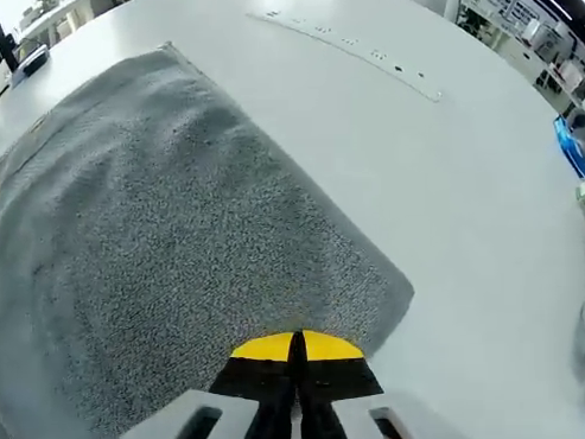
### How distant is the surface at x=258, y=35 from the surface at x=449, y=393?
38.4 centimeters.

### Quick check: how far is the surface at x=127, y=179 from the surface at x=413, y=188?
19.7 centimeters.

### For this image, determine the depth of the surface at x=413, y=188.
16.6 centimeters.

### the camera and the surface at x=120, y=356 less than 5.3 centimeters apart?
No.

